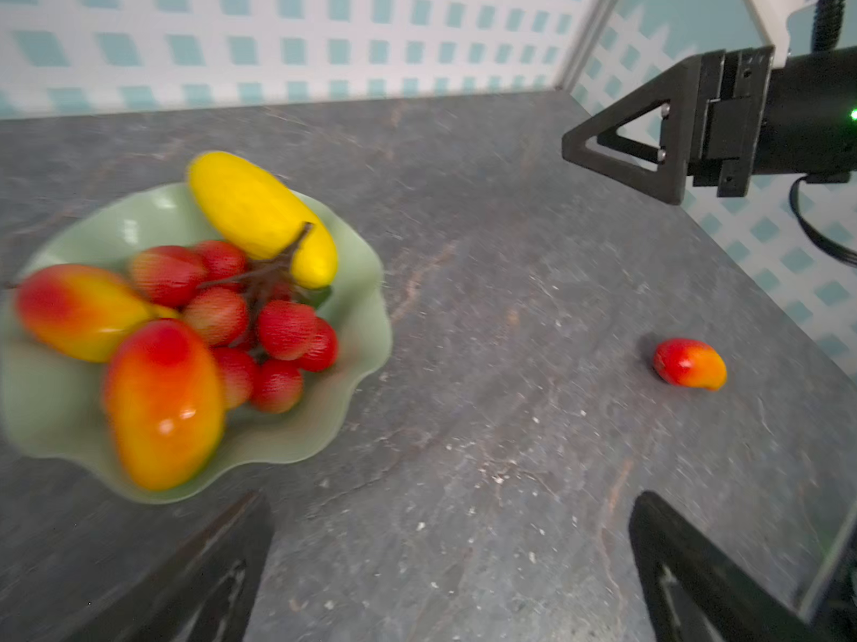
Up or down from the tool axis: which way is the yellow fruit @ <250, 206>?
Up

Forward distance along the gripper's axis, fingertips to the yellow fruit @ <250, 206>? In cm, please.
20.0 cm

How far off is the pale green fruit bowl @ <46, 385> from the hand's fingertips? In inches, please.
9.9 in

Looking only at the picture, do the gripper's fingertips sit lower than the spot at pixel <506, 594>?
No

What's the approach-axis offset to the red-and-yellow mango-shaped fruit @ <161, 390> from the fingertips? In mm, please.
81 mm

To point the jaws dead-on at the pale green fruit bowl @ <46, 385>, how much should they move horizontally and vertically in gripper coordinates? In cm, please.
22.6 cm to the left; 4.0 cm down

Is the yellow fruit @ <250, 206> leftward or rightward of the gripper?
Left

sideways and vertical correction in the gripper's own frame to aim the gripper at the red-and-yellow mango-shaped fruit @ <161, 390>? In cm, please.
13.9 cm to the left; 2.5 cm down

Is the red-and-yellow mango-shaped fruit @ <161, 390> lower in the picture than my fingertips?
No

